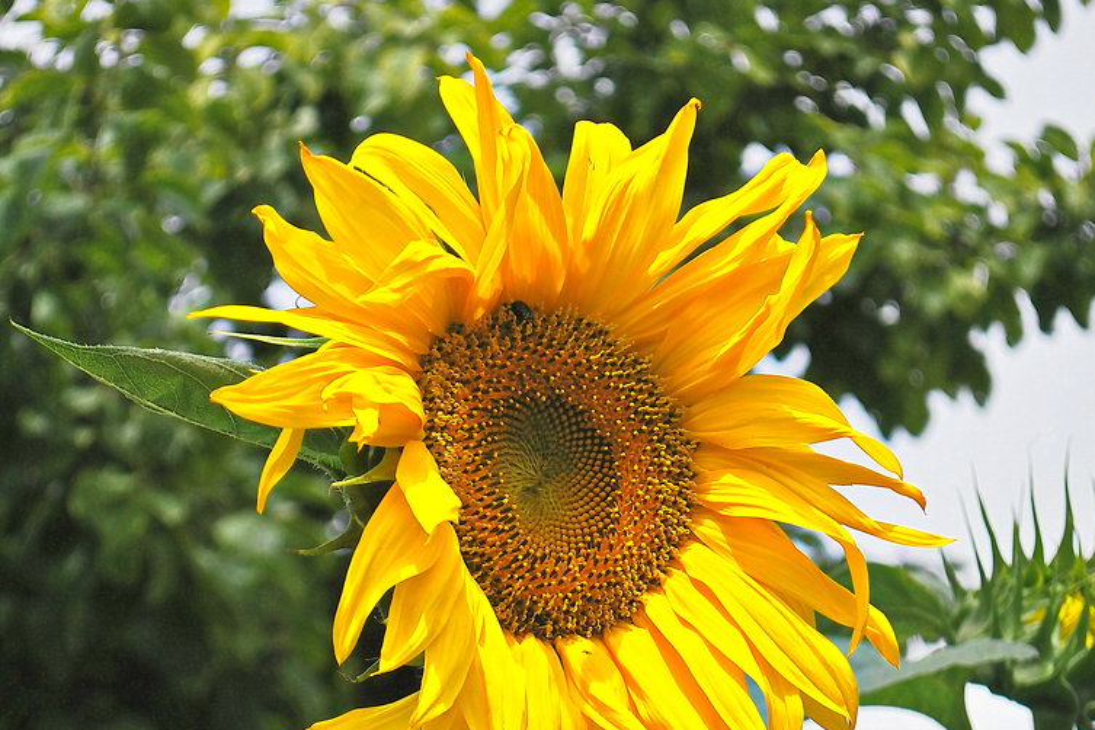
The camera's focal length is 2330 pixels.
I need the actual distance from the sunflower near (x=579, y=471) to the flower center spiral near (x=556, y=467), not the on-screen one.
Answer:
Approximately 9 millimetres.
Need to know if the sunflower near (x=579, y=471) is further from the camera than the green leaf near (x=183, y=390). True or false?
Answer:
True.
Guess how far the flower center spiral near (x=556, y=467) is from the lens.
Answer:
Approximately 746 millimetres.
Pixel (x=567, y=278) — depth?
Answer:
Approximately 730 millimetres.
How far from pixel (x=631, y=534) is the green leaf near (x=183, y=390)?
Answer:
Approximately 159 millimetres.
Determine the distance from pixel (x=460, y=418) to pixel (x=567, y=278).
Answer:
Approximately 59 millimetres.
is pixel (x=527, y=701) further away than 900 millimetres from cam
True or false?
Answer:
False.
